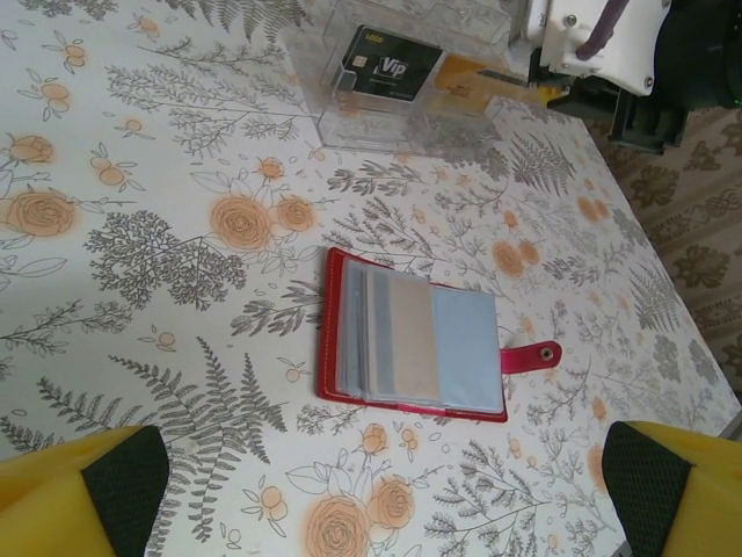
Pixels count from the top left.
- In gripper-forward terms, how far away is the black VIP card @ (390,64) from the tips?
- 13.4 in.
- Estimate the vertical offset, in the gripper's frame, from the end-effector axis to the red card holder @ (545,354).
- Down 5.5 in.
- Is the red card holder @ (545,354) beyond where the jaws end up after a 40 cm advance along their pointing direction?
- Nope.
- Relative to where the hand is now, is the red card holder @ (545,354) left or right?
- Right.
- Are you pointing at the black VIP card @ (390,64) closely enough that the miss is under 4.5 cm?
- Nope.
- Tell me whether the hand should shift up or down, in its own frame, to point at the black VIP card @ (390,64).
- Up.
